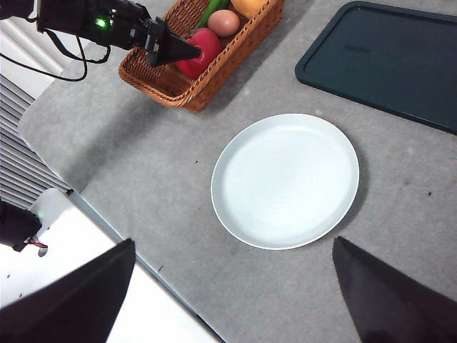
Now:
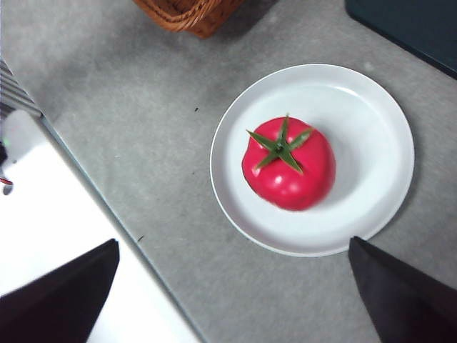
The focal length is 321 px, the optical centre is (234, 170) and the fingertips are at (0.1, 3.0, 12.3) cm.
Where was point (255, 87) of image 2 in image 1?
[239, 137]
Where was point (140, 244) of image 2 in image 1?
[160, 273]
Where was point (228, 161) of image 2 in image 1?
[226, 193]
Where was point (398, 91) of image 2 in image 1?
[342, 124]
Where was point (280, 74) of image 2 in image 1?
[256, 125]
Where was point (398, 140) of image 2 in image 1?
[347, 156]
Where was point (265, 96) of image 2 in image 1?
[247, 142]
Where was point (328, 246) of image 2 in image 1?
[310, 238]
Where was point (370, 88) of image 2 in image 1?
[321, 125]
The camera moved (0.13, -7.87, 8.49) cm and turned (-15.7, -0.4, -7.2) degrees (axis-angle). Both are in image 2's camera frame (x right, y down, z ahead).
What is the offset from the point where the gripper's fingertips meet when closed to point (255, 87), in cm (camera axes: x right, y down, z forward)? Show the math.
Match in image 1: (239, 137)
Lens distortion: small
With the camera's turn undone = (239, 137) rotated by (15.7, 0.4, 7.2) degrees = (252, 44)
Shift in y = 44 - 87 = -43 px
Pixels from centre = 44 - 170 = -126 px
Depth = (focal length * move down - pixels from centre * move ahead) / shift = (321 * (-7.87) - (-126) * 8.49) / (-43) = (-2526.27 - (-1069.74)) / (-43) = -1456.53 / (-43) = 33.9 cm
Right of the camera = (x - centre x) * depth / focal length = (255 - 234) * 33.9 / 321 = 2.2 cm
Down from the camera = (y - centre y) * depth / focal length = (87 - 170) * 33.9 / 321 = -8.8 cm
From the fingertips = (right, down, depth) - fingertips = (2.2, -8.8, 33.9) - (0.1, 3.0, 12.3) = (2.1, -11.8, 21.6) cm
If I closed now, would that point be between the fingertips? no
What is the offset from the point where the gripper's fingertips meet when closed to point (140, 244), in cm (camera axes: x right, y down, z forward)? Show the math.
Match in image 1: (160, 273)
Lens distortion: small
With the camera's turn undone = (160, 273) rotated by (15.7, 0.4, 7.2) degrees = (159, 173)
Shift in y = 173 - 244 = -71 px
Pixels from centre = 173 - 170 = 3 px
Depth = (focal length * move down - pixels from centre * move ahead) / shift = (321 * (-7.87) - 3 * 8.49) / (-71) = (-2526.27 - 25.47) / (-71) = -2551.74 / (-71) = 35.9 cm
Right of the camera = (x - centre x) * depth / focal length = (140 - 234) * 35.9 / 321 = -10.5 cm
Down from the camera = (y - centre y) * depth / focal length = (244 - 170) * 35.9 / 321 = 8.3 cm
From the fingertips = (right, down, depth) - fingertips = (-10.5, 8.3, 35.9) - (0.1, 3.0, 12.3) = (-10.6, 5.3, 23.6) cm
If I closed now, would that point be between the fingertips? no
